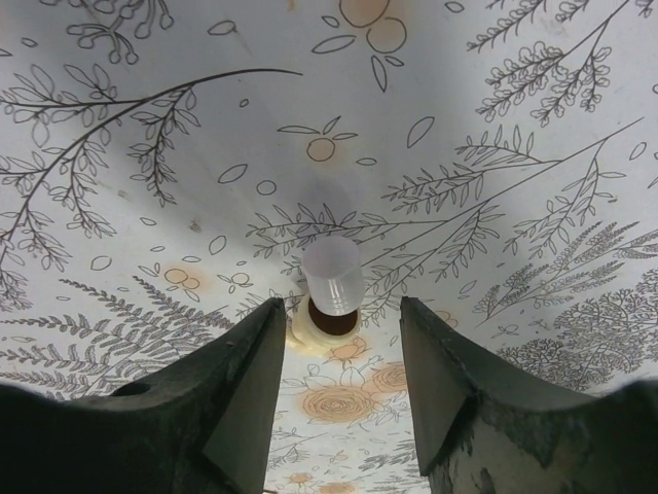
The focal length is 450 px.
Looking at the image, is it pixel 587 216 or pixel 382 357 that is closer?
pixel 587 216

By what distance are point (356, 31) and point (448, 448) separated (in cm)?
9.6

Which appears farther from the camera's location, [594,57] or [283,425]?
[283,425]

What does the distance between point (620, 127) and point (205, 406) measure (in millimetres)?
135

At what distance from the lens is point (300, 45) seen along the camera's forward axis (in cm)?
11.2

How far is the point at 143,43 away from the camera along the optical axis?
4.40 inches

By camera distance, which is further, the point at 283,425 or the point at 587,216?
the point at 283,425

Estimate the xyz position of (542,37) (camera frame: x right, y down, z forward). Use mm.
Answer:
(54, -53, 111)

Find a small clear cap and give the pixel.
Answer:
[332, 276]

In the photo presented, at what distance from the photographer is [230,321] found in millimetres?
191

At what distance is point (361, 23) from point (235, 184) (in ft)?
0.200

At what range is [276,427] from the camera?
0.865 feet

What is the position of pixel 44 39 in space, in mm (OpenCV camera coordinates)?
(-70, -51, 111)

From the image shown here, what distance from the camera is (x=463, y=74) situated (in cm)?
11.7

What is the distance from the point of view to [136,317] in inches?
7.41

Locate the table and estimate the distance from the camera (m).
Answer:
(573, 124), 0.127 m

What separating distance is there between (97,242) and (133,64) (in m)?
0.070

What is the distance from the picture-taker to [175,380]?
8.0 centimetres

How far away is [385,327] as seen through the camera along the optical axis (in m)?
0.196
